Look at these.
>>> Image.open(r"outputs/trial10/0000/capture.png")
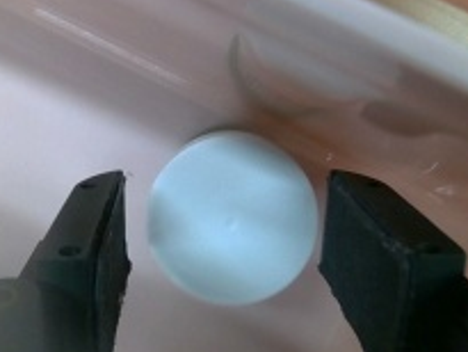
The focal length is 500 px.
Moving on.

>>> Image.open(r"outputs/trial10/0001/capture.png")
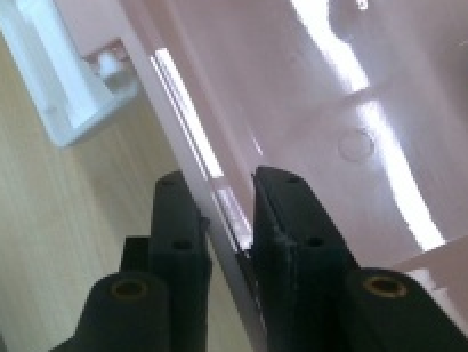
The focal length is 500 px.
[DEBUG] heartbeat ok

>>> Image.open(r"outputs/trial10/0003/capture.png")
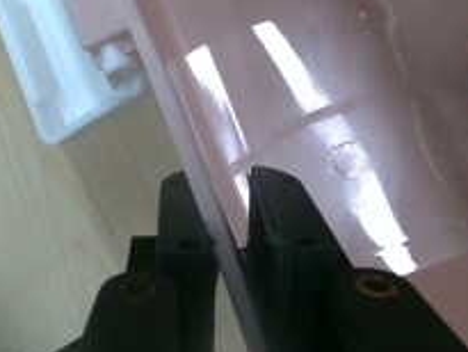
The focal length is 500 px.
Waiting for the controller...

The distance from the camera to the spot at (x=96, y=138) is 0.207 metres.
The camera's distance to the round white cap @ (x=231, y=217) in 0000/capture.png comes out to 0.114 metres.
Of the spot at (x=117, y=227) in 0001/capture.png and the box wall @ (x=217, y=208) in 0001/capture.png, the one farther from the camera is the spot at (x=117, y=227) in 0001/capture.png.
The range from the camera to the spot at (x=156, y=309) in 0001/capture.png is 0.066 metres.
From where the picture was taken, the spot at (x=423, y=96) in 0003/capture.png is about 0.202 metres away.
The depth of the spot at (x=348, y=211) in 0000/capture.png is 0.100 metres.
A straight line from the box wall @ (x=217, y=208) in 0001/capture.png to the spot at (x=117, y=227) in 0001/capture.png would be 0.133 metres long.
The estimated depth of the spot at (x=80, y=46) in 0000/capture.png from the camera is 0.160 metres.
